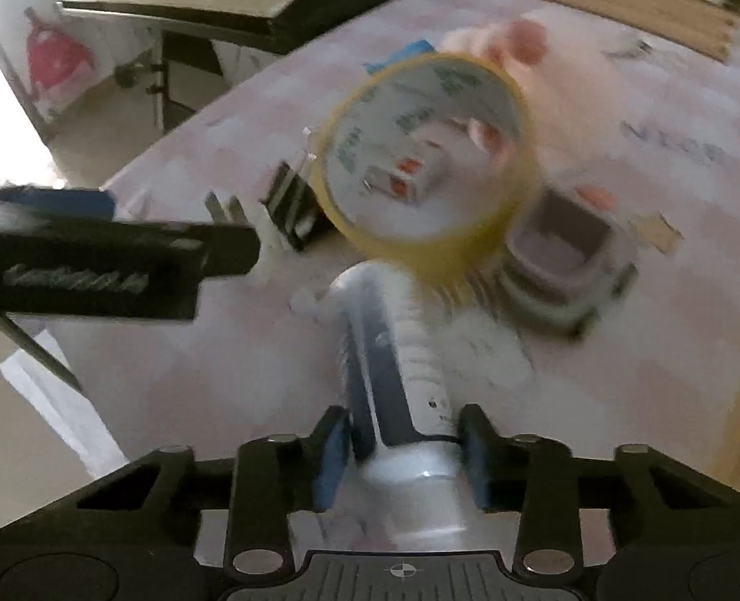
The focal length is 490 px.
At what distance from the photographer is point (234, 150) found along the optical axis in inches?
11.34

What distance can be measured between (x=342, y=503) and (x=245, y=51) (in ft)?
4.086

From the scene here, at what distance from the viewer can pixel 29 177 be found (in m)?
1.852

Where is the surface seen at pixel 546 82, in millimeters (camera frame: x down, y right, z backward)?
(-89, 70, -178)

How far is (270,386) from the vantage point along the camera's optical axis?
0.628 ft

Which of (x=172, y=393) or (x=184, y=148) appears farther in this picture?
(x=184, y=148)

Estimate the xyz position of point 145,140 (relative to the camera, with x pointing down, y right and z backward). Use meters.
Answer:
(-0.615, -0.884, -1.723)

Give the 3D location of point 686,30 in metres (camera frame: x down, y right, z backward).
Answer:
(-0.212, 0.241, -0.284)

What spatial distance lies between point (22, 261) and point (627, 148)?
0.893 ft

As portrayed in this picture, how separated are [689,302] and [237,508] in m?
0.192

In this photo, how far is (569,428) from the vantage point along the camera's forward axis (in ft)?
0.528

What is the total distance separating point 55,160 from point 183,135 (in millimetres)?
2073

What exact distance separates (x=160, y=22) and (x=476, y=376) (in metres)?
0.619

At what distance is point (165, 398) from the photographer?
0.644 feet

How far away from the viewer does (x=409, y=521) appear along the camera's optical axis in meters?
0.105

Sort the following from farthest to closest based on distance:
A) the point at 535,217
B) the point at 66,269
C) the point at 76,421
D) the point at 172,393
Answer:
the point at 76,421 > the point at 172,393 > the point at 535,217 > the point at 66,269

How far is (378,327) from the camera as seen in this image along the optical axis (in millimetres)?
140

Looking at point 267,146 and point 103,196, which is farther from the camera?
point 267,146

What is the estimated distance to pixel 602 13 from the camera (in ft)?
1.080

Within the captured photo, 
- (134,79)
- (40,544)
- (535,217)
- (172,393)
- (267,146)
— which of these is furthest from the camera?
(134,79)

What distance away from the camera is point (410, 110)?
0.212 m

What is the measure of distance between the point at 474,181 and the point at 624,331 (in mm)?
104

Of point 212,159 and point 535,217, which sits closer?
point 535,217
